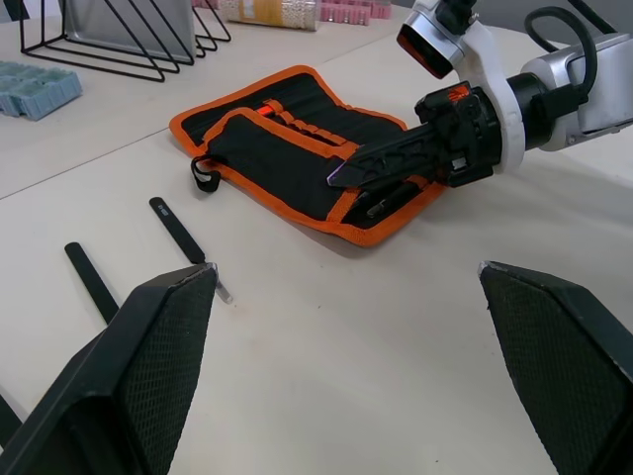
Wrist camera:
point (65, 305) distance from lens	8 inches.
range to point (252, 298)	8 inches.
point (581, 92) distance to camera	9 inches.
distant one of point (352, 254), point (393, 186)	Point (393, 186).
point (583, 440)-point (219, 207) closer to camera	Point (583, 440).
